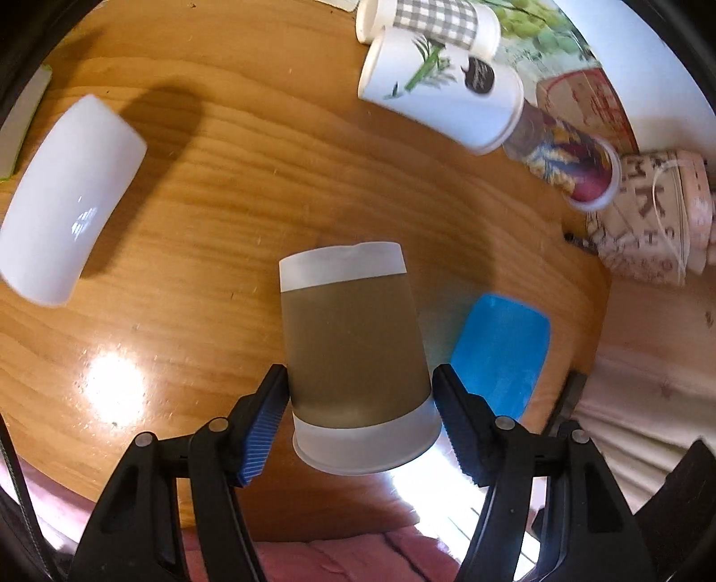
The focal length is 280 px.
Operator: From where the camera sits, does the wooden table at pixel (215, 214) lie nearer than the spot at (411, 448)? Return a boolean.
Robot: False
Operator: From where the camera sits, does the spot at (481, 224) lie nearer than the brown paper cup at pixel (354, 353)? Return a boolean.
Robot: False
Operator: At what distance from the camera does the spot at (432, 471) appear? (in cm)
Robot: Roughly 22.4 cm
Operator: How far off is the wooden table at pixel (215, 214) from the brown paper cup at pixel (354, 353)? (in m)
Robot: Roughly 0.104 m
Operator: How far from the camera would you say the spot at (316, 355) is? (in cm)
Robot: Roughly 9.2 cm
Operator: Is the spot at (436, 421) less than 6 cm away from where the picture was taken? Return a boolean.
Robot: False
